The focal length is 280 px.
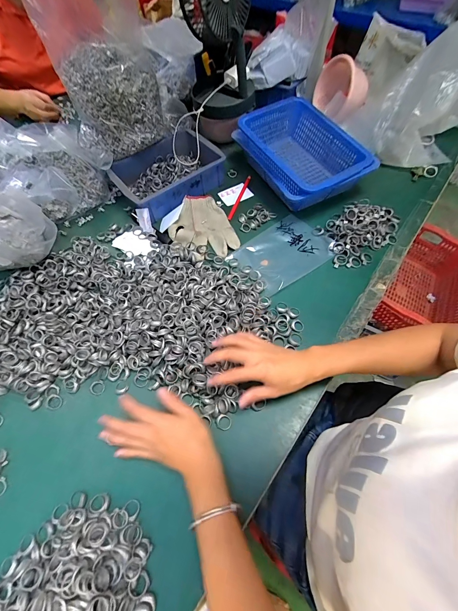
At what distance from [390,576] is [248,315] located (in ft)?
1.16

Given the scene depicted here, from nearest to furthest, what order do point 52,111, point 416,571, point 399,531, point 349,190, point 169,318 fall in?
1. point 416,571
2. point 399,531
3. point 169,318
4. point 349,190
5. point 52,111

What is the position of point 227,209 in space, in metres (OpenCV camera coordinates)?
(-0.003, -0.230, 0.662)

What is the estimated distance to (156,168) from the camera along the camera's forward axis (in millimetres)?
726

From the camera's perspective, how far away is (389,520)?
20.3 cm

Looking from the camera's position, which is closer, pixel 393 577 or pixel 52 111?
pixel 393 577

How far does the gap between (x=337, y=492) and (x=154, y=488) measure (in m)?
0.25

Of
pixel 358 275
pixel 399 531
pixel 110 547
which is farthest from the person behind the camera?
pixel 358 275

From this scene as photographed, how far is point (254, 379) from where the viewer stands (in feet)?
1.26

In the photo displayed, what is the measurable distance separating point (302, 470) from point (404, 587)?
11.79 inches

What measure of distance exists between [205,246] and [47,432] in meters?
0.43

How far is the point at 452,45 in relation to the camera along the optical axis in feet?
2.01

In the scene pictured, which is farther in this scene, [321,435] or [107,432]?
[321,435]

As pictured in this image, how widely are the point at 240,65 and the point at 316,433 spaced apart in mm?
825

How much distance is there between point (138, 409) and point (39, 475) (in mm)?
192

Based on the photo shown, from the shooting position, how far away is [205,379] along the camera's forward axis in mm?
431

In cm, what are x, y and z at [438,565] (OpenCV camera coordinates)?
(12.8, 15.9, 16.9)

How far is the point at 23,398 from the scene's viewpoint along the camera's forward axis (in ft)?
1.50

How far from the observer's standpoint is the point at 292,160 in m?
0.70

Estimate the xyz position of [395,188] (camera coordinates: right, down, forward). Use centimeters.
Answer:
(39.3, -27.6, 65.1)

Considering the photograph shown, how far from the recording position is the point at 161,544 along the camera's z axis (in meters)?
0.35

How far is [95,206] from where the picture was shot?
699 millimetres

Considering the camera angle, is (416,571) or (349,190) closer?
(416,571)
